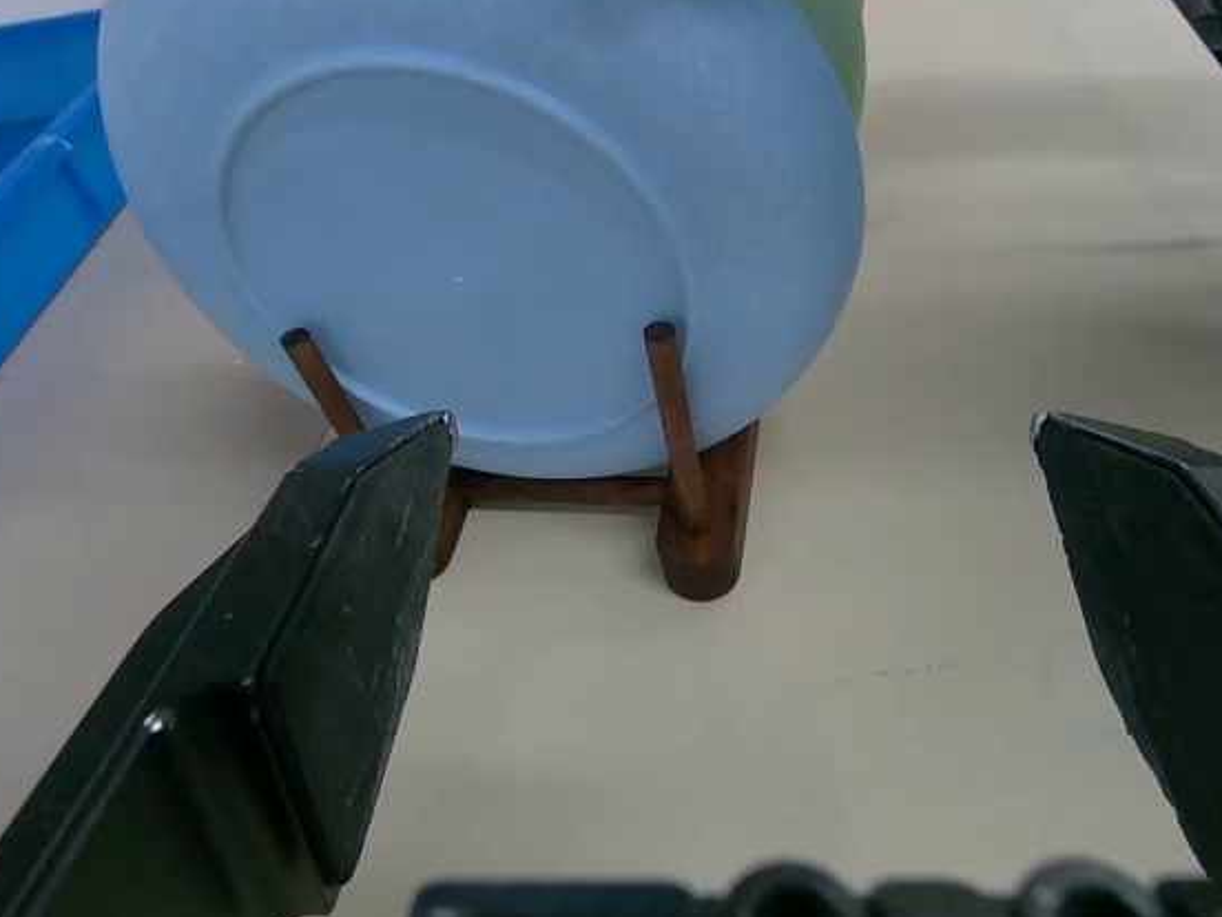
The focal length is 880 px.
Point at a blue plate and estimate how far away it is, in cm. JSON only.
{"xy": [470, 122], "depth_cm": 17.9}
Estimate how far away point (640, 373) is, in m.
0.227
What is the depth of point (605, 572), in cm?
27.9
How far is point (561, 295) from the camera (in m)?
0.211
